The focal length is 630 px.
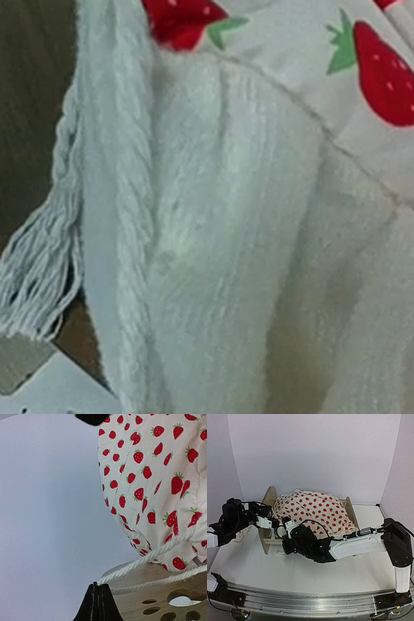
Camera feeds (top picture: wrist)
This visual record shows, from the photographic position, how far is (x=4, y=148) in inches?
7.25

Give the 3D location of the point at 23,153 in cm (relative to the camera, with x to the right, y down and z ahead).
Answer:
(-5.7, -1.6, 19.1)

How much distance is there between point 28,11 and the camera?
0.167 m

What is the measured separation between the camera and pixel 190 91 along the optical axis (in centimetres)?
9.1

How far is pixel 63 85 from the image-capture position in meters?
0.191

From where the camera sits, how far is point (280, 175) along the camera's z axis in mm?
91

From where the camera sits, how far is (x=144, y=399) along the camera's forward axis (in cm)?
8.4

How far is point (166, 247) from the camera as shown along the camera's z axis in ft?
0.282

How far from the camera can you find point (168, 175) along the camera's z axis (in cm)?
8.8

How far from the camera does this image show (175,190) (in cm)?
8.8
